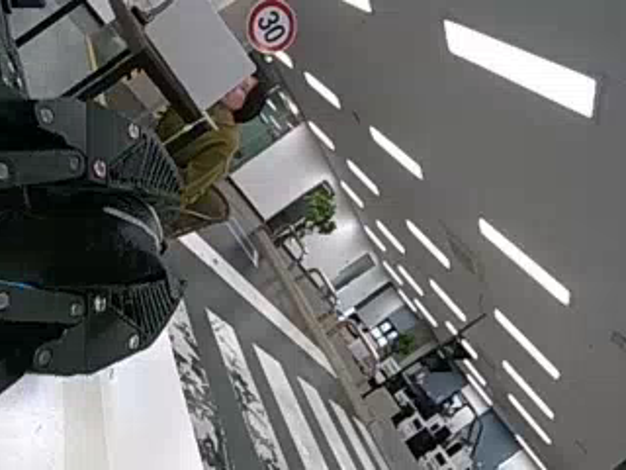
The camera's distance to the spot at column 337, row 263 comes out to 27.3ft.
The spot at column 574, row 153 lies at a distance from the spot at column 570, row 316 of about 7.4ft.
The camera sees the spot at column 374, row 216 at a depth of 26.8ft.
The estimated depth of the spot at column 200, row 149 from the camera is 6.4ft.
